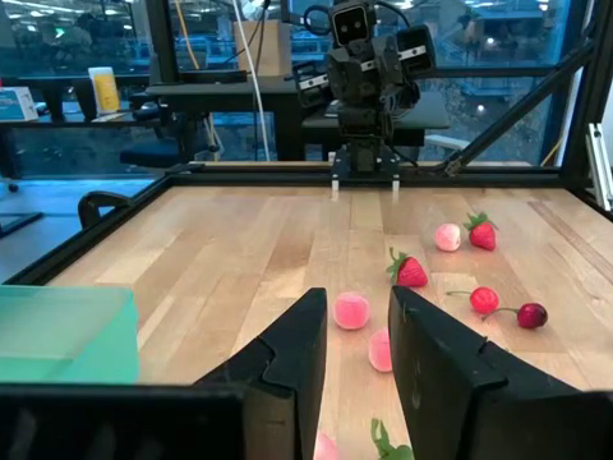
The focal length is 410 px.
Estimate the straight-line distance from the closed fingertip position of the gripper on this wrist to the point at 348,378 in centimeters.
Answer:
23.1

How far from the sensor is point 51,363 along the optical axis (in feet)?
1.141

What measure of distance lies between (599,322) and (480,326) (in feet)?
0.362

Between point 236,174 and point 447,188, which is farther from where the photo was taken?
point 236,174

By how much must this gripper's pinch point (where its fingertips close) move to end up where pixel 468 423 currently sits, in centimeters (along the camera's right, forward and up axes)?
(1.0, -4.9, -0.8)

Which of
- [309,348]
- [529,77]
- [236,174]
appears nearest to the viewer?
[309,348]

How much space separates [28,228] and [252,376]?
3395mm

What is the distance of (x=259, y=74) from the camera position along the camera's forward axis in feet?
4.074

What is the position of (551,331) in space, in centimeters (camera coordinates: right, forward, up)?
(21.8, 35.8, -9.1)

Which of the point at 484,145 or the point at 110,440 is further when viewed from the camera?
the point at 484,145

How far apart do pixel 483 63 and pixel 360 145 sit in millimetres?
3115

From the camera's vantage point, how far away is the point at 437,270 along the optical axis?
0.467 meters

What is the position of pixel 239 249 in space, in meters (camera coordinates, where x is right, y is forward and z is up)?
(-0.085, 0.532, -0.025)

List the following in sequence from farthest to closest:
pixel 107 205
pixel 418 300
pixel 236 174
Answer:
1. pixel 236 174
2. pixel 107 205
3. pixel 418 300

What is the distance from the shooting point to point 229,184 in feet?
2.578

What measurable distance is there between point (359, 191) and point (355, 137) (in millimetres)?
94

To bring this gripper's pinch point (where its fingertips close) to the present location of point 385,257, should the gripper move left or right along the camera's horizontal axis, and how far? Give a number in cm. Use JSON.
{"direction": "right", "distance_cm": 8.1}

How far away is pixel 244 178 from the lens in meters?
0.790

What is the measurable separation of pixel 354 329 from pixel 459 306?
11.2 centimetres

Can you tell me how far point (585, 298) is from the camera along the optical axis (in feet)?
1.316

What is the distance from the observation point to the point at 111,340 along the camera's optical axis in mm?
289

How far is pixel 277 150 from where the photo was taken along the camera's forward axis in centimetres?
111.1

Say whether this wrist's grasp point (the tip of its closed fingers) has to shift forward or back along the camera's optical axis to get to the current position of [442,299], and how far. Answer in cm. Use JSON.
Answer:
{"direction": "forward", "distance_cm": 30.3}

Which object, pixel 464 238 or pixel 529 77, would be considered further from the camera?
pixel 529 77

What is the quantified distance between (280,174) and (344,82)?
0.289 m

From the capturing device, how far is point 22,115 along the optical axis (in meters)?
2.047

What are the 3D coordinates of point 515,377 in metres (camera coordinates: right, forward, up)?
(0.031, 0.060, -0.022)
